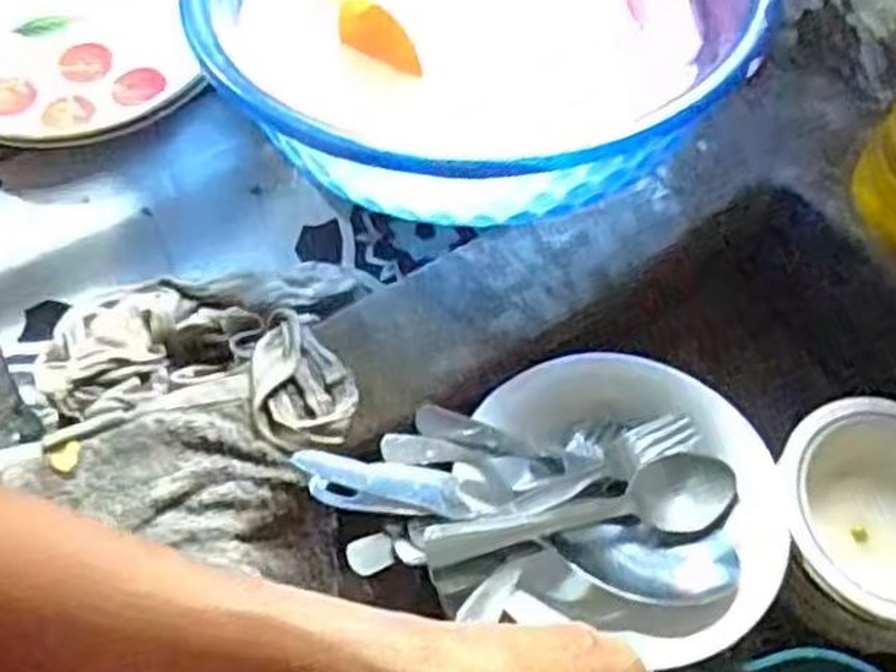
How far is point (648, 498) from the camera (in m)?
0.47
